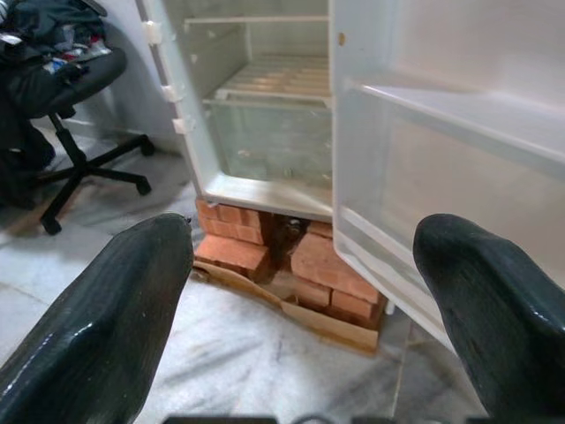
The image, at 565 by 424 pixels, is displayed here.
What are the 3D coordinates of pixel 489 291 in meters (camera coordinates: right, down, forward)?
(0.039, 0.015, 0.069)

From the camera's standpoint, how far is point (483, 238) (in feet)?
0.25

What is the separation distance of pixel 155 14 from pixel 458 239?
0.77 metres

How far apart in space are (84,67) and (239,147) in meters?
0.62

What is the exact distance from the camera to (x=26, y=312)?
103.1 cm

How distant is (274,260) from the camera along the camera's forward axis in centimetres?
104.5

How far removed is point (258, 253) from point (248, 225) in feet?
0.27

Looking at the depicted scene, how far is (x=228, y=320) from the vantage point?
0.92 meters

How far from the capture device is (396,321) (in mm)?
864

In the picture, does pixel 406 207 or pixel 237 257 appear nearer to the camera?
pixel 406 207

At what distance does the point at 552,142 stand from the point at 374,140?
0.22 metres

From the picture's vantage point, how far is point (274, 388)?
0.79m

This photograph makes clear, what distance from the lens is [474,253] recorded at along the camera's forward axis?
0.241 feet

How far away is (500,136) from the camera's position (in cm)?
35.9

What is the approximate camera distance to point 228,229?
1048 mm

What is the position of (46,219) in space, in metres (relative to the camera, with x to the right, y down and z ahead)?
(-0.822, 0.029, 1.238)

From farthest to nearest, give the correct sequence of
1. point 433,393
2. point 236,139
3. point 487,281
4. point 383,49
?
point 236,139, point 433,393, point 383,49, point 487,281

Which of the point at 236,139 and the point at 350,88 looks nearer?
the point at 350,88

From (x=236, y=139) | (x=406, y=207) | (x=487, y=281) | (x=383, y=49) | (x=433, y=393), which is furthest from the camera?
(x=236, y=139)

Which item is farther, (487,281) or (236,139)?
(236,139)

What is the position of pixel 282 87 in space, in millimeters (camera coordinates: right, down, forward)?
(-5, -283, 822)

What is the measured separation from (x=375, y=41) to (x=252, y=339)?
708 mm

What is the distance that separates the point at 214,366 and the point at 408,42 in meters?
0.77
